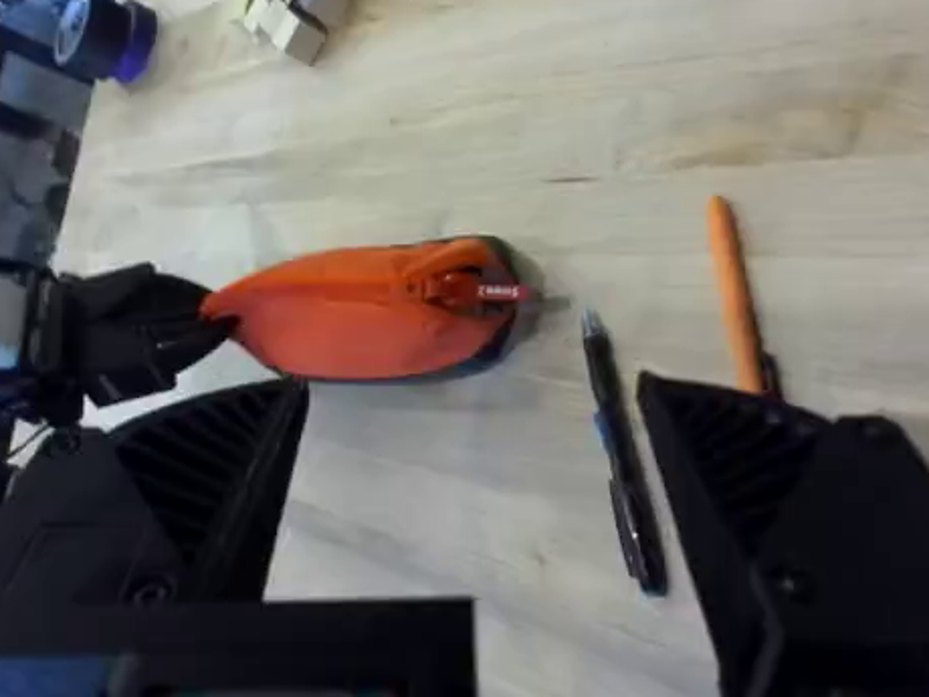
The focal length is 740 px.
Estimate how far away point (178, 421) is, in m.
0.154
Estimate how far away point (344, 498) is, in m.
0.505
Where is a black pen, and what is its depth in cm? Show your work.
Position in the image: (621, 455)
Endpoints: (587, 310), (652, 595)
Apparent size = sqrt((652 - 587)^2 + (595 - 310)^2) = 292 px
Actual size: about 14.6 cm
Distance = focal length * actual size / apparent size = 740 * 14.6 / 292 = 37.0 cm
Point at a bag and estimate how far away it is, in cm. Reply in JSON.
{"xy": [354, 314], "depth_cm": 41.9}
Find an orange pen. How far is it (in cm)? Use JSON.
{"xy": [734, 293], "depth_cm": 34.0}
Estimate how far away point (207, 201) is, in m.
0.714
